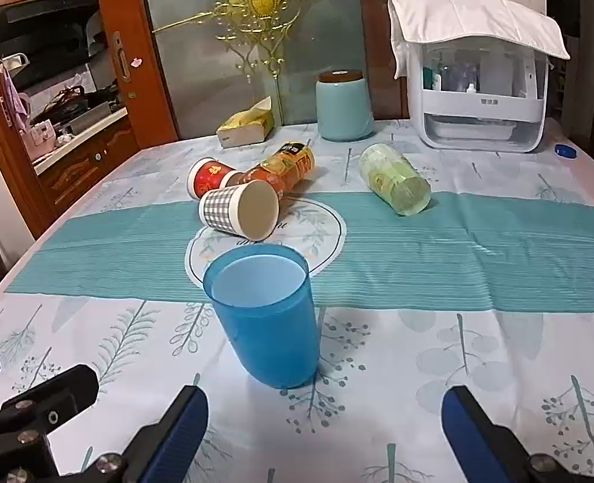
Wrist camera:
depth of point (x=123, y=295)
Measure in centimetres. 39.6
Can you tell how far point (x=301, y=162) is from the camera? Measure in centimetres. 51.2
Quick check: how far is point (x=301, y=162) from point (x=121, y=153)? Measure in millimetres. 1643
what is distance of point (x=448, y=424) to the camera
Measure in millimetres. 101
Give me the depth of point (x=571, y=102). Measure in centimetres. 227.0
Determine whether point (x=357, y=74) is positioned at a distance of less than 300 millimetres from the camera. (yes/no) no
